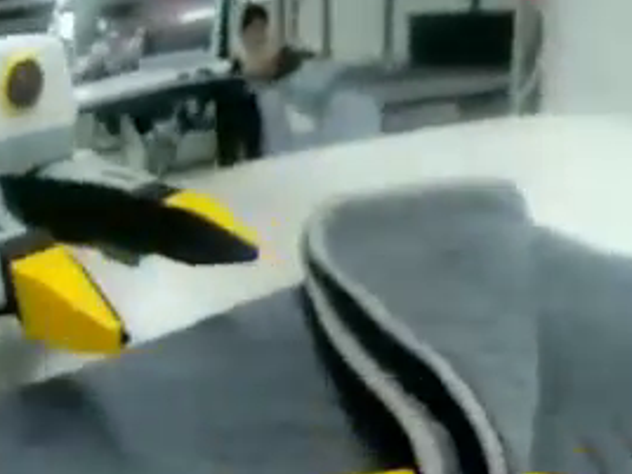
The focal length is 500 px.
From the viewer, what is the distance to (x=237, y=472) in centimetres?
15.0

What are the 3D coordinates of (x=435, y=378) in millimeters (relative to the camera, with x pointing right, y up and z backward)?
(33, -40, -135)

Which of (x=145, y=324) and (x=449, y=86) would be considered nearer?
(x=145, y=324)

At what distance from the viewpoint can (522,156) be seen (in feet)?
1.942

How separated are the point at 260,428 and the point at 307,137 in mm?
2374

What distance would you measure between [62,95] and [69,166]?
0.035m

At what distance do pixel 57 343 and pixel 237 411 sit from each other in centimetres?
6.9

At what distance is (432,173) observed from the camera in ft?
1.763

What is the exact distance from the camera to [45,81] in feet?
0.678

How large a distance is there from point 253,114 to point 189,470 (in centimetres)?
281.1

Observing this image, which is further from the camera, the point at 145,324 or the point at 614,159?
the point at 614,159

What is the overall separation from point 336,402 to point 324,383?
12mm

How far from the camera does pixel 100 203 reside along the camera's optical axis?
0.710 ft

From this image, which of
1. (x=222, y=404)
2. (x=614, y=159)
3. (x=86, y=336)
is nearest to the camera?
(x=86, y=336)

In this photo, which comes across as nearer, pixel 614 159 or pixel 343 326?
pixel 343 326

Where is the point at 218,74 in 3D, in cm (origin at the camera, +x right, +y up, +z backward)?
(-12.4, 19.0, -57.1)

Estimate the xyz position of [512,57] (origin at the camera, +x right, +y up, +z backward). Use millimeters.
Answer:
(1031, 998, -2458)

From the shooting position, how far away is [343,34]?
458.3 centimetres

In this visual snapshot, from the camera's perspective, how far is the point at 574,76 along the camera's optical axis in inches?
92.32

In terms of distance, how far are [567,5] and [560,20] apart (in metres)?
0.092

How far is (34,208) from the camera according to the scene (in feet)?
0.725

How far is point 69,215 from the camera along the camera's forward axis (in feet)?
0.725

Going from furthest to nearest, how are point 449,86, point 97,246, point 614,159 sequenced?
point 449,86, point 614,159, point 97,246
